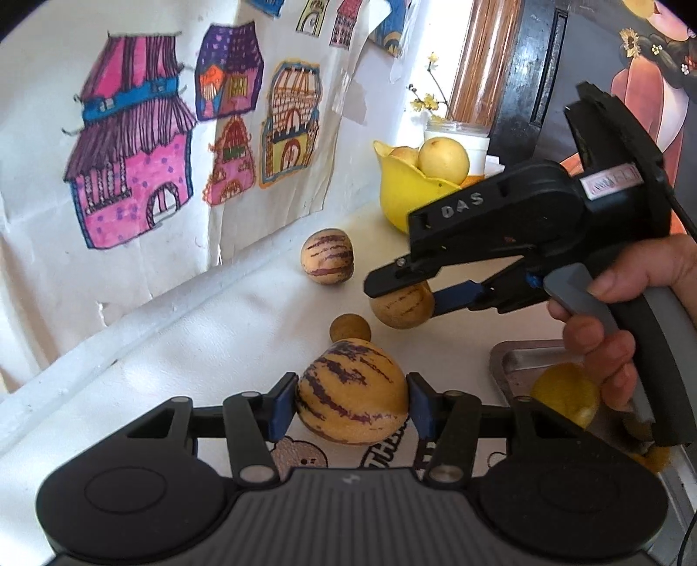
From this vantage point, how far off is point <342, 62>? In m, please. 0.241 metres.
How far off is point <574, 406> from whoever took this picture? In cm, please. 15.6 centimetres.
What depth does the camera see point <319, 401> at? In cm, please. 11.9 centimetres.
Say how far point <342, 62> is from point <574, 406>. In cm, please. 33.2 centimetres.
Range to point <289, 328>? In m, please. 0.228 metres.
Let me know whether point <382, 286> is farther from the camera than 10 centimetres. Yes.
